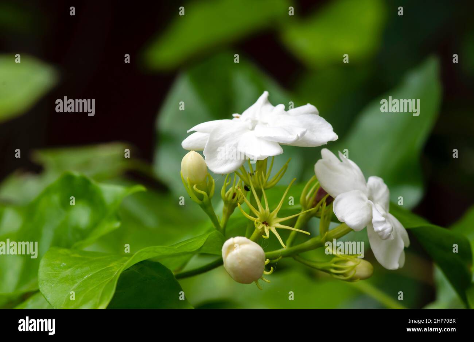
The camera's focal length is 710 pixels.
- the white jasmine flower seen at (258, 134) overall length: 31 mm.
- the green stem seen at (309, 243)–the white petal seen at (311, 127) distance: 26 mm.
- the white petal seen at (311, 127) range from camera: 153 mm.
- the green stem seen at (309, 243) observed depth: 157 mm.
